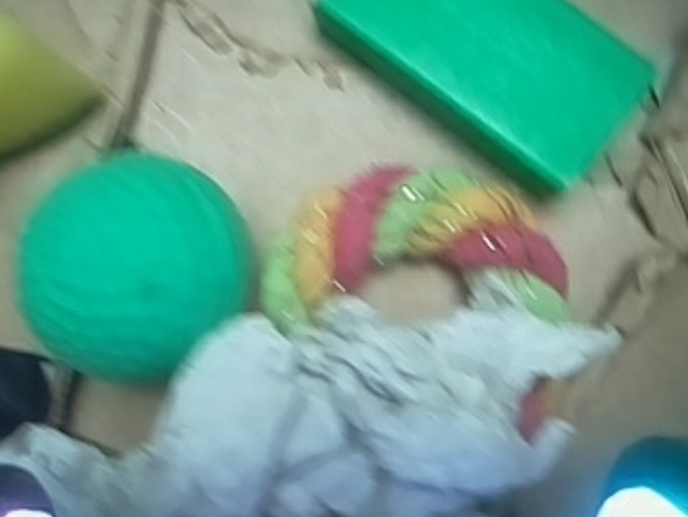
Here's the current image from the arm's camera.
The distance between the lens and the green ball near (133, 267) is 10.4 centimetres.
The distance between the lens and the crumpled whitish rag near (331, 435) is 10.3 centimetres.
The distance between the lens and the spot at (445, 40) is 12.7 centimetres.
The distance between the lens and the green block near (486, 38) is 12.7 centimetres.
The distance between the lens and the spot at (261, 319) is 11.3 centimetres.
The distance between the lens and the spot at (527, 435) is 9.9 centimetres.
